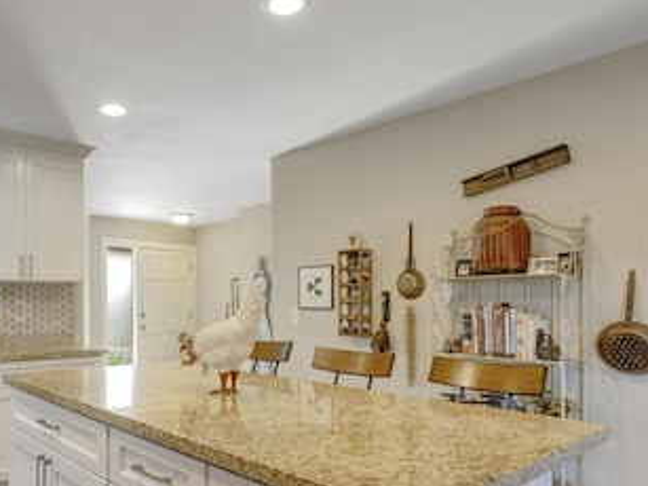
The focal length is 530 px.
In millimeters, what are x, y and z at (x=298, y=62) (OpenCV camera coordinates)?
(-156, -850, 2665)

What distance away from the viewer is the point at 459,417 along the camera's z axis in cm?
154

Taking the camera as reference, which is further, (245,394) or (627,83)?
(627,83)

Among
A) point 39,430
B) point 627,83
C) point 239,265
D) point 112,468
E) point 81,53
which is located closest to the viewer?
point 112,468

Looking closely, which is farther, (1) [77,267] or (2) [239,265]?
(2) [239,265]

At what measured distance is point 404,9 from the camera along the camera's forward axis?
2.29 m

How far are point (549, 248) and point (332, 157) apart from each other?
5.07 ft

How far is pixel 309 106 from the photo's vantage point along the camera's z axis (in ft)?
10.6

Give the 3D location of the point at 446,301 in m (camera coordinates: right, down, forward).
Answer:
(0.66, 0.35, 3.27)

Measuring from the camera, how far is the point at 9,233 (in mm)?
3236

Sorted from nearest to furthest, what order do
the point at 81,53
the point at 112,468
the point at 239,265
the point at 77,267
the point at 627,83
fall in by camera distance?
the point at 112,468 → the point at 81,53 → the point at 627,83 → the point at 77,267 → the point at 239,265

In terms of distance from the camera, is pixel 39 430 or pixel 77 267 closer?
pixel 39 430

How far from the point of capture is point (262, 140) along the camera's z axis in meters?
3.81

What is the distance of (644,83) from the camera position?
9.29 ft

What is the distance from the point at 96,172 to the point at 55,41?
7.67 ft

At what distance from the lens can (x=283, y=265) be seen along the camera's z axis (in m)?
4.13

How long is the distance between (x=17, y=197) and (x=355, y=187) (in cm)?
230

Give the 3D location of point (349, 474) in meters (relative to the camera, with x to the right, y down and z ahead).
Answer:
(0.04, 0.41, 0.94)

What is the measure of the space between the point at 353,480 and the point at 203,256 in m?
6.71

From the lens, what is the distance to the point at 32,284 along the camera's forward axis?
3558mm

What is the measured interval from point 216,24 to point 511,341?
6.76 ft

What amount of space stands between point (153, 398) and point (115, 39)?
5.22ft

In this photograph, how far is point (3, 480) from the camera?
282 centimetres
